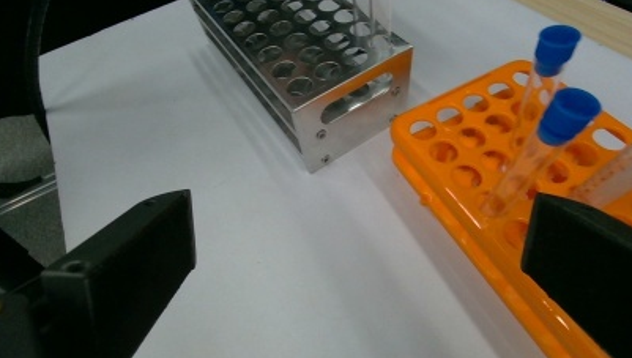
Give me the range from the camera to pixel [505, 126]. I need it in millimeters. No need to be exact. Leave out the unit.

230

How far away from the viewer does the orange rack located at [462, 152] sit (millimeters)? No need to be exact. Leave out the unit.

216

How far is pixel [623, 60] from me, looking through this camera (millimeters)? No need to be exact. Leave out the unit.

301

Judging by depth only, is pixel [19, 325] nearer to the viewer than pixel [453, 152]? (Y/N)

Y

Which sits closer to the camera, pixel [431, 207] or pixel [52, 71], in this frame?

pixel [431, 207]

How much distance lies between the orange rack located at [462, 152] and pixel [371, 85], point to point (millimeters)? No need to be exact. Leave out the unit.

89

What's the distance from my viewpoint to pixel [371, 85] (millimeters)? No need to be exact. Leave out the unit.

265

Tell me how far it is between pixel [19, 325] and pixel [623, 60]. I need it in millimeters. No need to be exact. Leave out the unit.

427

